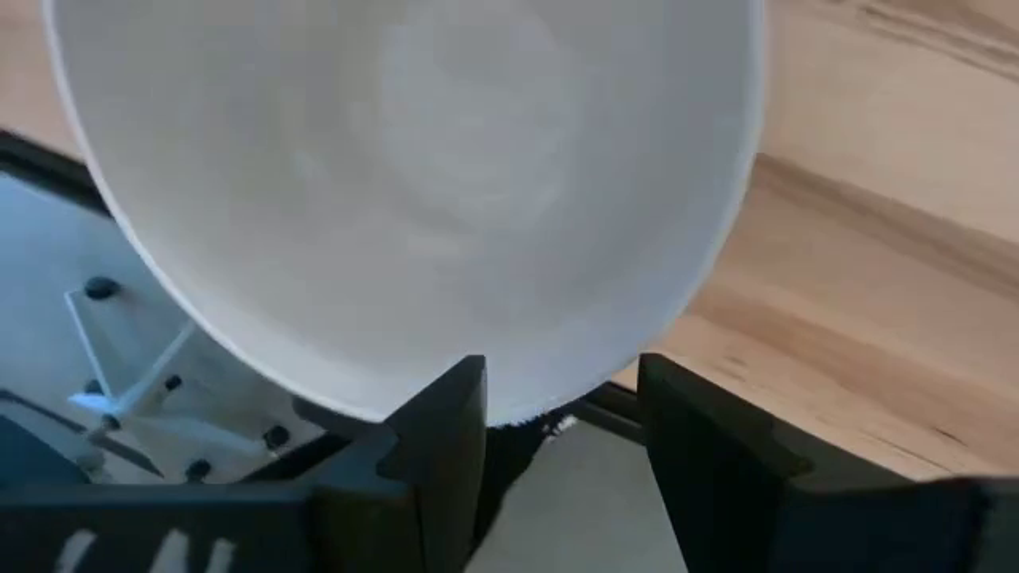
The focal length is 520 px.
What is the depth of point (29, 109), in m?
0.220
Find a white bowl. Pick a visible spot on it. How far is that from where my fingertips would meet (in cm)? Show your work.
Where the fingertips would meet: pixel (568, 377), depth: about 10.9 cm
White bowl: pixel (416, 191), depth: about 18.3 cm
Ahead = object depth - fingertip depth = 18.3 - 10.9 = 7.4 cm
Right of the fingertips: about -4.6 cm
Down from the fingertips: about -5.3 cm
Distance = sqrt(ahead^2 + right^2 + down^2) = sqrt(7.4^2 + (-4.6)^2 + (-5.3)^2) = 10.2 cm
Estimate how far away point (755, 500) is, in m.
0.063
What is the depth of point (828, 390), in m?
0.180
